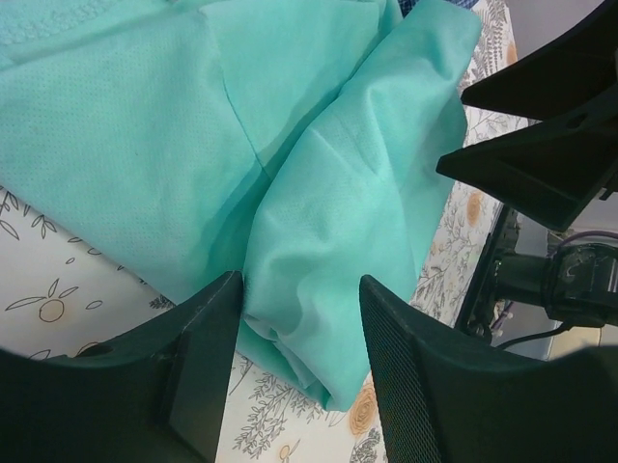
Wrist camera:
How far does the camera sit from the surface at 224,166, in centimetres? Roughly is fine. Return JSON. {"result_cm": 17}
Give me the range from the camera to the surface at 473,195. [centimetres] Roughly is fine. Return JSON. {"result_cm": 43}
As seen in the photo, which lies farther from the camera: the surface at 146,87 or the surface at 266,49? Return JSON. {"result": "surface at 266,49"}
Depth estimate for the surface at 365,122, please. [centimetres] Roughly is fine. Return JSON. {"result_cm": 18}
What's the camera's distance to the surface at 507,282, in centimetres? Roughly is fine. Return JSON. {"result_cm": 46}
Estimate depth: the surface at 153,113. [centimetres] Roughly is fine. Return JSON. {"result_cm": 15}
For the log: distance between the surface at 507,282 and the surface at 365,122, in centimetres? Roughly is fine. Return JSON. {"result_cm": 37}
